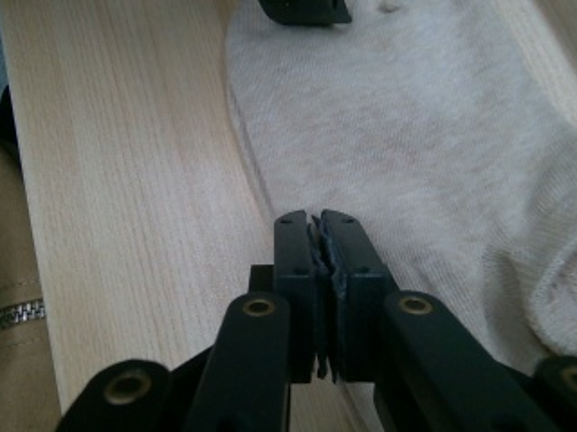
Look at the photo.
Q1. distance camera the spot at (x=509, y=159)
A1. The camera is 10.8 cm from the spot at (x=509, y=159).

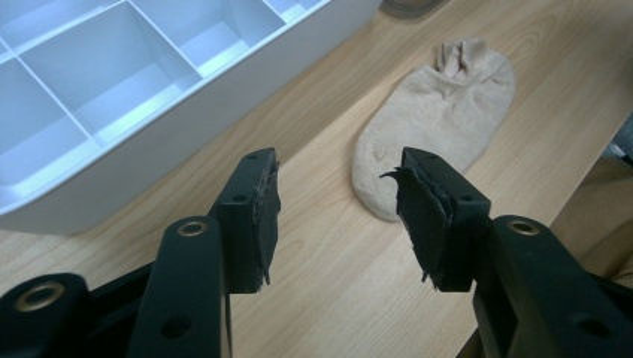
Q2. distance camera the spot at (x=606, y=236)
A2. The camera is 26.3 cm from the spot at (x=606, y=236).

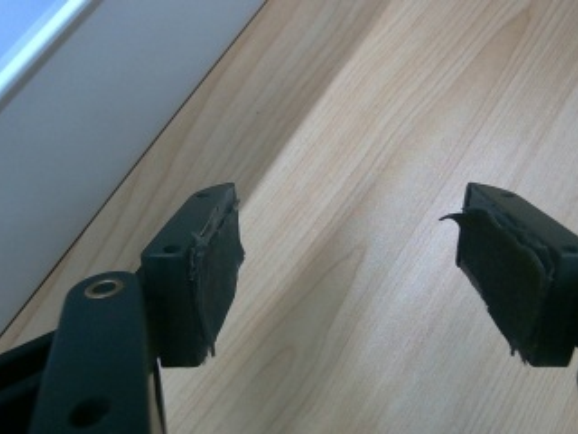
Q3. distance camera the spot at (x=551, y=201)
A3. The camera is 16.3 cm from the spot at (x=551, y=201).

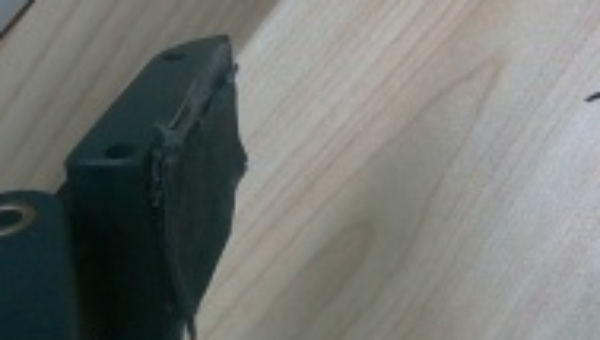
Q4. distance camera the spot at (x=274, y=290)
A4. The camera is 15.5 cm from the spot at (x=274, y=290).

